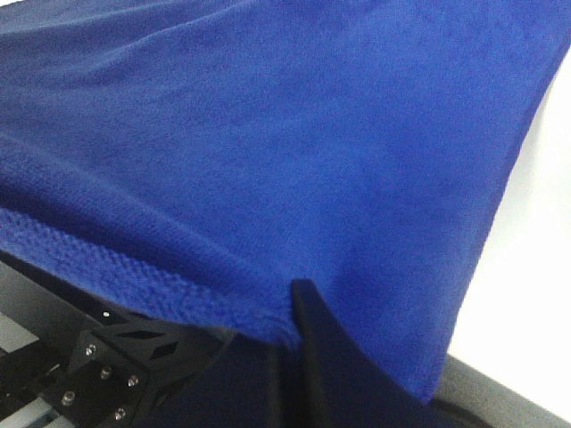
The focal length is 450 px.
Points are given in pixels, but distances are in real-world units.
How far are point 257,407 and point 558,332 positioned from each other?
30.9cm

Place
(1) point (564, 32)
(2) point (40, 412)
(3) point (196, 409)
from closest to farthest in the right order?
(3) point (196, 409), (1) point (564, 32), (2) point (40, 412)

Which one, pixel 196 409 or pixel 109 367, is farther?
pixel 109 367

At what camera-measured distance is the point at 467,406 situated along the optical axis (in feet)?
1.095

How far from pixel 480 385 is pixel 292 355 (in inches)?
11.68

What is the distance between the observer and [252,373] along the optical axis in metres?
0.075

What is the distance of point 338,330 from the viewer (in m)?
0.091

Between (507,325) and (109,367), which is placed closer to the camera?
(507,325)

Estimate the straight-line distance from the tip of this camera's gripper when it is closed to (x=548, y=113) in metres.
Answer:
0.251

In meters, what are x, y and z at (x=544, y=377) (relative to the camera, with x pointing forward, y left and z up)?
(0.310, -0.178, -0.123)

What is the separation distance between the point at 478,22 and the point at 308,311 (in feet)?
0.859

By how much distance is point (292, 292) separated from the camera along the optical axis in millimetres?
108

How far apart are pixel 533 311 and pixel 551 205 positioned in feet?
0.242

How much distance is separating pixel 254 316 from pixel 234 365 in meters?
0.017

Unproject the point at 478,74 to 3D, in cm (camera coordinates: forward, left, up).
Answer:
(28.2, -12.1, 7.8)

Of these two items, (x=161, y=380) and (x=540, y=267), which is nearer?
(x=540, y=267)

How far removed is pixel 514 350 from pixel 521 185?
0.382 ft

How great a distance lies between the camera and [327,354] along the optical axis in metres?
0.082

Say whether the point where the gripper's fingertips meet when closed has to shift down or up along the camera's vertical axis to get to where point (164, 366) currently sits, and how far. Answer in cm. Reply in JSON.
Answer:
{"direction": "down", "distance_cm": 15.0}

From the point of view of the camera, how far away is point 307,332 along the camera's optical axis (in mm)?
89

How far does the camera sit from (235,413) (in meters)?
0.063

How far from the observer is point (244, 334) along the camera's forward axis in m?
0.088

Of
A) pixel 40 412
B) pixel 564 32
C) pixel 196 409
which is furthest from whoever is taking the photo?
pixel 40 412

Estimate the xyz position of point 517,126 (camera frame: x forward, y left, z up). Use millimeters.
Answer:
(280, -144, 45)

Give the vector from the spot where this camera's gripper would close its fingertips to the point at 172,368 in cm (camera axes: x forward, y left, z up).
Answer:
(36.8, 12.3, -15.3)

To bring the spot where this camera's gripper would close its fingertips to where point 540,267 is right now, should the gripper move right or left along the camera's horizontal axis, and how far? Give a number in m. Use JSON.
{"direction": "right", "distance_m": 0.170}

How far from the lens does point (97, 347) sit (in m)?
0.487
